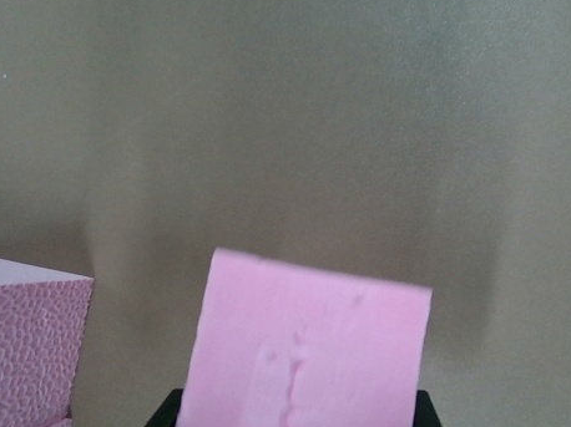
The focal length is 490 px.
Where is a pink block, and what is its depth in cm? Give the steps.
Location: (302, 389)
Edge pixels: (191, 360), (413, 403)
Size in pixels = √((413 − 191)² + (403 − 360)²) = 226 px
Actual size ≈ 6.0 cm
Depth = focal length × actual size ÷ size in pixels = 490 × 6.0 ÷ 226 = 13.0 cm
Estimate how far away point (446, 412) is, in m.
0.19
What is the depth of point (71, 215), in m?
0.20
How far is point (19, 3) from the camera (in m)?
0.20
